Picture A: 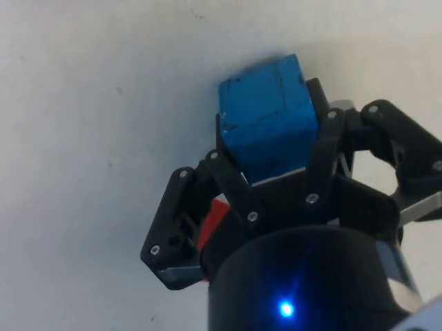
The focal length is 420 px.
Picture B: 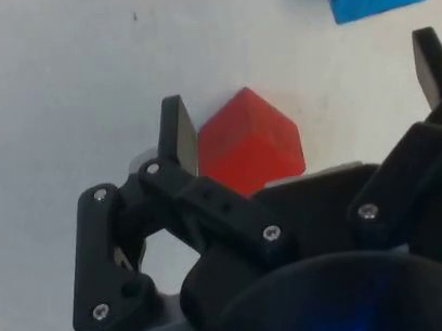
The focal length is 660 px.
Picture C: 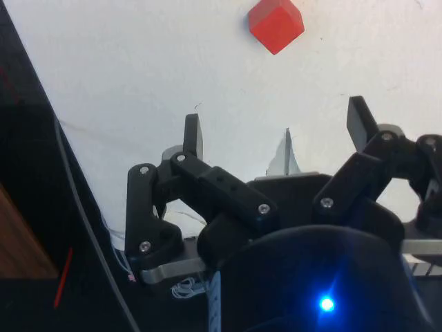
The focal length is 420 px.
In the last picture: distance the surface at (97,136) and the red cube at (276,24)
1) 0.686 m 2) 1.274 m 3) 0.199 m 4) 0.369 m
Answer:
4) 0.369 m
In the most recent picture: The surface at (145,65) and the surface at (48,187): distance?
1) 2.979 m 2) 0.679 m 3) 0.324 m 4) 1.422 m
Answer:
4) 1.422 m
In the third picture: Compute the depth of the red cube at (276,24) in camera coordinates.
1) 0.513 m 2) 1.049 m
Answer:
1) 0.513 m
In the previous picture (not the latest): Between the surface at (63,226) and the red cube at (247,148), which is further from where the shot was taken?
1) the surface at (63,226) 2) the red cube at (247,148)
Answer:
1) the surface at (63,226)
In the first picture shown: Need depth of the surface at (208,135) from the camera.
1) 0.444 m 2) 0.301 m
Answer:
2) 0.301 m
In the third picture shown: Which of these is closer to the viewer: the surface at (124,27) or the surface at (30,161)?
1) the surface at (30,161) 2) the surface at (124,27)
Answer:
2) the surface at (124,27)
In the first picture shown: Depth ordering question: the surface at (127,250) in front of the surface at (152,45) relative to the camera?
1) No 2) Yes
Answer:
1) No
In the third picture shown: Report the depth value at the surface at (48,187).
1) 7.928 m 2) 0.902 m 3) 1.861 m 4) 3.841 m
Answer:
3) 1.861 m
